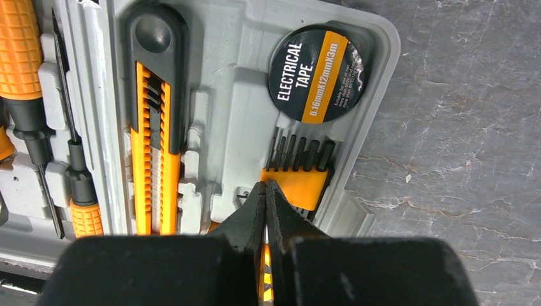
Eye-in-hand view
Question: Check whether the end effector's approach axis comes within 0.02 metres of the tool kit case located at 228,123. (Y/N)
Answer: N

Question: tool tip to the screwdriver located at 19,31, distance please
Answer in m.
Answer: 0.131

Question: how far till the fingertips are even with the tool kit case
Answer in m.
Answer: 0.016

